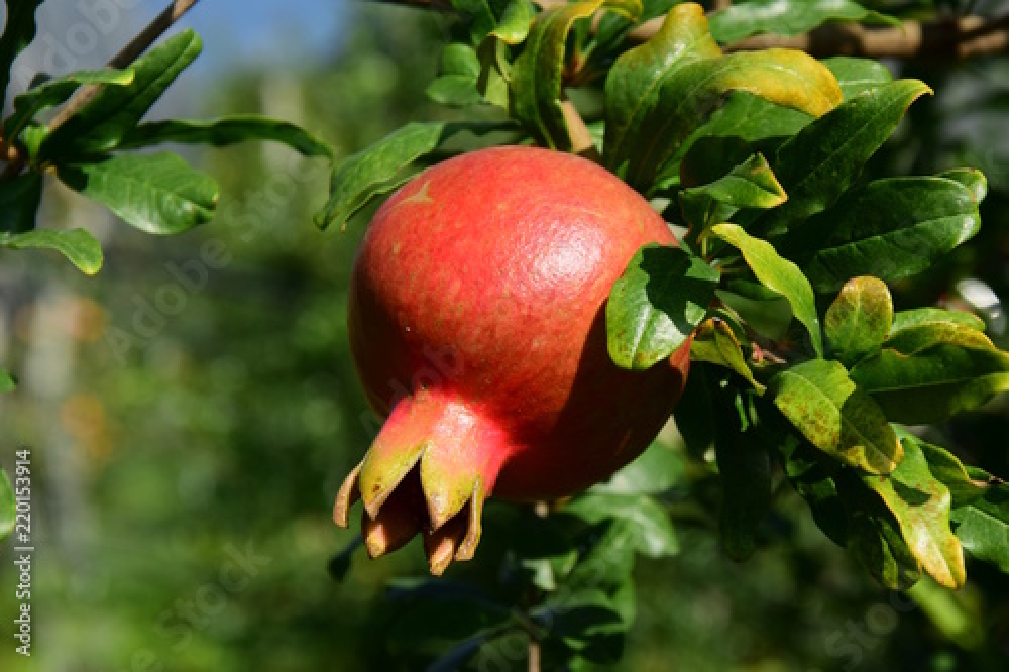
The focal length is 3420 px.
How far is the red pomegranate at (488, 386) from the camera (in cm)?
75.6
